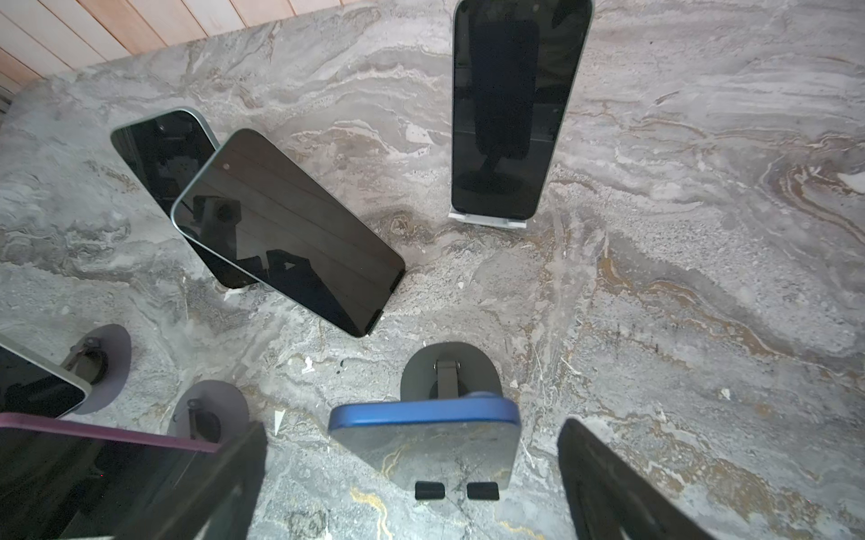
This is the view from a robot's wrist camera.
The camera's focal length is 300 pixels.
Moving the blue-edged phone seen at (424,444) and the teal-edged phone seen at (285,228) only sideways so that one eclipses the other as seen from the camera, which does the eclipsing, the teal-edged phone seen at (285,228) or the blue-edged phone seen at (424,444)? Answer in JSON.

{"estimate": "the blue-edged phone"}

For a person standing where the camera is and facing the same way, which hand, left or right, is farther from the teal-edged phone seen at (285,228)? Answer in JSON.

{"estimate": "right"}

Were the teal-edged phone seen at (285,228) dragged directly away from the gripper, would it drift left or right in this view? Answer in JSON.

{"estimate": "left"}

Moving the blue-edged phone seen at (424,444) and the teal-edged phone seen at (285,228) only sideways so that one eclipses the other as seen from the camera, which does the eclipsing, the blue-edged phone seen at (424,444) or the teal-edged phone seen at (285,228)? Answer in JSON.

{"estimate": "the blue-edged phone"}

